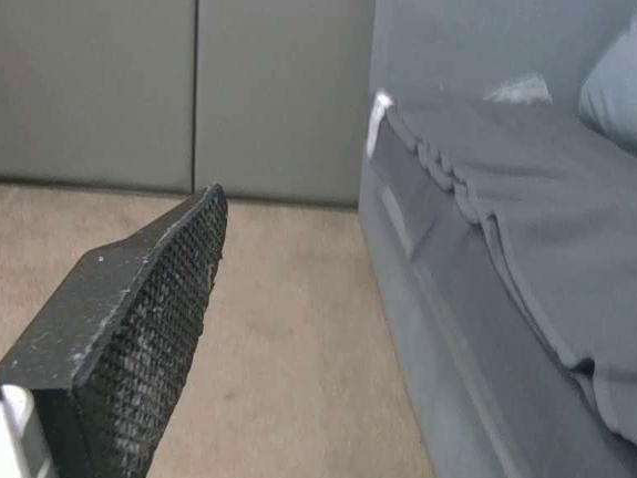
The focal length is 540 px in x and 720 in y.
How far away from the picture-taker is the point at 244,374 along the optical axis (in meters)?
0.86

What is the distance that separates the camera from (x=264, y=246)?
1189 mm

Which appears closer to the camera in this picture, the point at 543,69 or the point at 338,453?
the point at 338,453

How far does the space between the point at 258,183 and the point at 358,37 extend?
35.8 cm

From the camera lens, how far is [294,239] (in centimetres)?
123.7

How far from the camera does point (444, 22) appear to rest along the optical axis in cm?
105.7

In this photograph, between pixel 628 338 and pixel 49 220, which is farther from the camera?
pixel 49 220

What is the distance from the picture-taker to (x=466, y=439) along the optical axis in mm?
485

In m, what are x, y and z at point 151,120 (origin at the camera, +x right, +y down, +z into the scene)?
(-0.371, -0.205, 1.284)

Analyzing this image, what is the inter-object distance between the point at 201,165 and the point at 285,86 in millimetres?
243

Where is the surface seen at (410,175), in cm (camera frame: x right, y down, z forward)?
(11.3, -5.9, 65.8)

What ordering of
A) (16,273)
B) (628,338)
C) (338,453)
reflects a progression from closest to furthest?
1. (628,338)
2. (338,453)
3. (16,273)

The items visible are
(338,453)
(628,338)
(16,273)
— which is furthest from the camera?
(16,273)

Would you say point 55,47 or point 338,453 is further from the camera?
point 55,47

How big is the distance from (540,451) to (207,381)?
1.920 feet

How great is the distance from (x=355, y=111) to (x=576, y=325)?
101.0 cm

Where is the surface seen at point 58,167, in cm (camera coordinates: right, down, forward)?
(-57.5, -12.5, 131.2)

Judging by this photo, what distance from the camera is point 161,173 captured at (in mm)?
1343

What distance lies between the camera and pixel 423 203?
0.60 metres

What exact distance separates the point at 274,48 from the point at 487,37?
47.2 centimetres

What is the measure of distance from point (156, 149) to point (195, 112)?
4.84 inches

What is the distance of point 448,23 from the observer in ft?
3.47

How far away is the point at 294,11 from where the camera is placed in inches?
47.02
